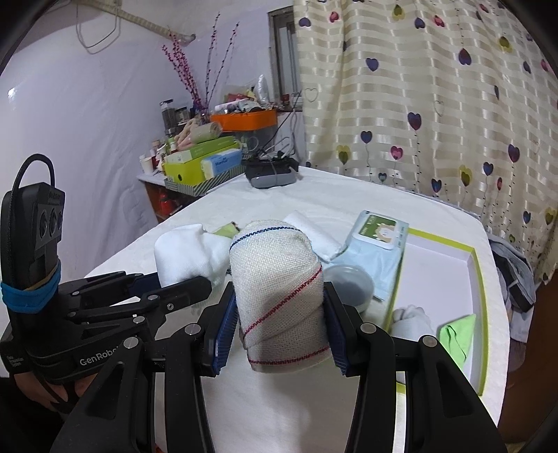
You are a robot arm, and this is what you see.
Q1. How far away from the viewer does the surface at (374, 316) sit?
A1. 9.8 inches

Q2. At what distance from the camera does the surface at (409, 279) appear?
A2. 11.3 inches

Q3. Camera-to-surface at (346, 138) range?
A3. 26.9 inches

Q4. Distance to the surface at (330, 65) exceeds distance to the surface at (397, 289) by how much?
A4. 11.5 inches

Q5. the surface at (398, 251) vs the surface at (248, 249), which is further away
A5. the surface at (398, 251)

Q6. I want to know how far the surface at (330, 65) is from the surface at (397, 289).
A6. 27.2 inches

